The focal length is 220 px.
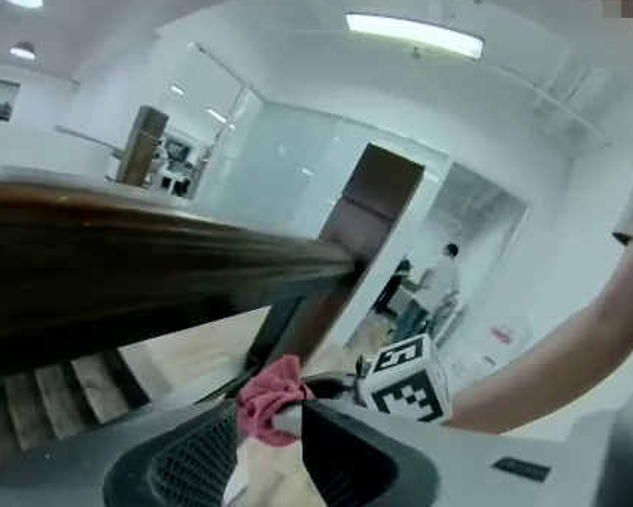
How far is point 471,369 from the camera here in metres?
1.53

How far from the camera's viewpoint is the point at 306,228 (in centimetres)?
276.2

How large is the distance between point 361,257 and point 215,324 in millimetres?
1587

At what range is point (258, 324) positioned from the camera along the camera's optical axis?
2.09 metres

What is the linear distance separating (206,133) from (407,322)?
432.4 centimetres

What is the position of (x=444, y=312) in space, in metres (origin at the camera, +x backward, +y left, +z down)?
(-3.854, -2.356, 0.993)

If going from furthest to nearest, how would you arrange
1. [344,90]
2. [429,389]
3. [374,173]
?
[344,90] → [374,173] → [429,389]

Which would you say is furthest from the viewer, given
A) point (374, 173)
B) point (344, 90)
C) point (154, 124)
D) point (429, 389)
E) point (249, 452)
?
point (344, 90)

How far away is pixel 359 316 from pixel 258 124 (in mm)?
3006

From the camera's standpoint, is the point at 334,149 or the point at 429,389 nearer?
the point at 429,389

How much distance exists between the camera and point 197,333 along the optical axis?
1470 mm

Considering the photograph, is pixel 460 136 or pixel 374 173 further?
pixel 460 136

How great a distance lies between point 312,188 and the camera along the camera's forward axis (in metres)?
2.77

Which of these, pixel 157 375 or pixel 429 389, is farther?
pixel 157 375

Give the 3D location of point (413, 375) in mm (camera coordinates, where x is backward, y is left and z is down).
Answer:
(-164, -82, 95)

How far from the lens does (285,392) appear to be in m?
0.22

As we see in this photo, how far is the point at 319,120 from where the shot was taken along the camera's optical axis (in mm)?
2791

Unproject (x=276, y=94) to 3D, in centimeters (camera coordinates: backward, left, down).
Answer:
(-298.5, 49.4, -233.5)

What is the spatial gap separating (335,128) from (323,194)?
0.86m

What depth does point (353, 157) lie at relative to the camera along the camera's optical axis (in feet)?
8.61

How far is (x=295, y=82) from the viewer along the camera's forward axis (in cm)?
286.8

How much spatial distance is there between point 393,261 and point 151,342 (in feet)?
7.55

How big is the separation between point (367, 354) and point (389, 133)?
2.68 m
